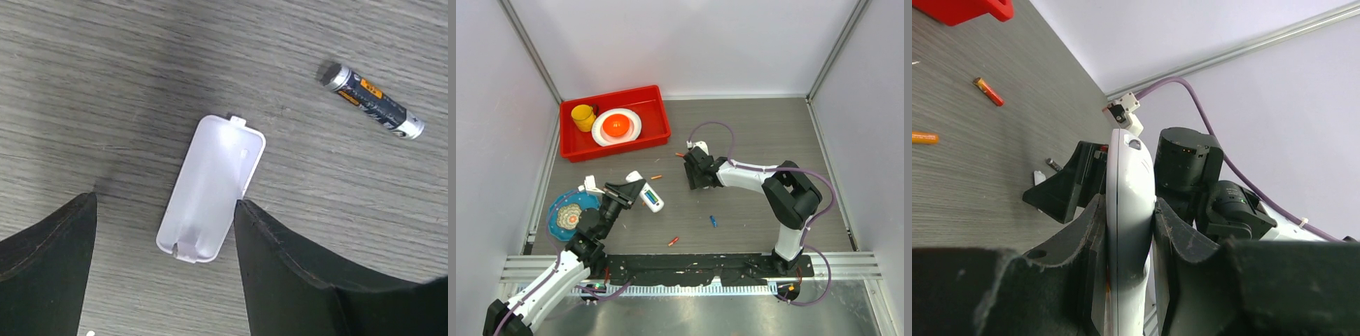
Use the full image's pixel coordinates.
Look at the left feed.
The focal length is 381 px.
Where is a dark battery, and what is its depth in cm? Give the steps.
Location: (370, 102)
Opposite edges: (321, 66), (421, 133)
Apparent size = sqrt((421 - 321)^2 + (133 - 66)^2) = 120 px
Real size ≈ 4.5 cm
Depth = focal length * real size / apparent size = 381 * 4.5 / 120 = 14.3 cm
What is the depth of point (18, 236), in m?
0.099
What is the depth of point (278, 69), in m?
0.142
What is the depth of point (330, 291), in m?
0.061
